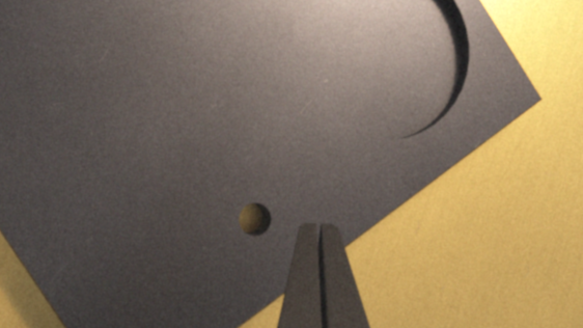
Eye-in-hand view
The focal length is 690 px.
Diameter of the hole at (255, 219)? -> About 0.3 inches
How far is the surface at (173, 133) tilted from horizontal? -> About 0 deg
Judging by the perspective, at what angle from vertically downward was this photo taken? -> About 15 deg
